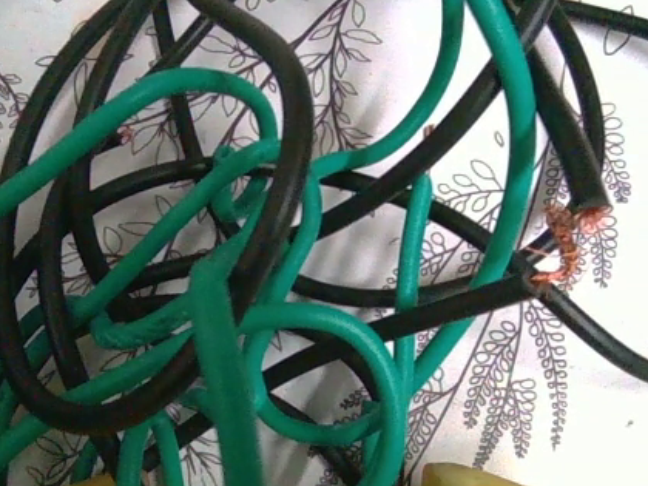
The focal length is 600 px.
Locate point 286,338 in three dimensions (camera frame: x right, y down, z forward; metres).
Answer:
(-0.006, 0.016, 0.100)

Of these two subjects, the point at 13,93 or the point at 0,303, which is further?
the point at 13,93

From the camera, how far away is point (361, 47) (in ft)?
0.38

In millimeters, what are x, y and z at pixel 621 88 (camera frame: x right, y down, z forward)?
(54, -28, 116)

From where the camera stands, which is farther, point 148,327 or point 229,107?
point 229,107

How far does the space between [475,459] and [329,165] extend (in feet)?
0.17

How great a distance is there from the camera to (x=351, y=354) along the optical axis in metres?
0.09

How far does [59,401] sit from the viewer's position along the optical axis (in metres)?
0.07

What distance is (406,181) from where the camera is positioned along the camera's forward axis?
8.9 cm

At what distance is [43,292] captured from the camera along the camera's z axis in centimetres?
8.4

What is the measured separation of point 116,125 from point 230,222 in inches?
1.16

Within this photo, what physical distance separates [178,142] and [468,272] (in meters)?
0.06

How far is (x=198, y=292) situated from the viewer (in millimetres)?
53

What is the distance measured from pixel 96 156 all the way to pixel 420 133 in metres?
0.06

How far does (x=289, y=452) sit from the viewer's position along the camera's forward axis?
0.10 metres

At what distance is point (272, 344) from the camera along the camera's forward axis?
9.9 cm

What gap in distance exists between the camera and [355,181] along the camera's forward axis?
0.337 feet

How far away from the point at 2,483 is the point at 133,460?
29 mm

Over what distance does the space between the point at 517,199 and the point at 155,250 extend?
0.05 metres

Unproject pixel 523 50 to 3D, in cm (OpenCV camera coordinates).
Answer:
(2.4, -2.4, 7.7)
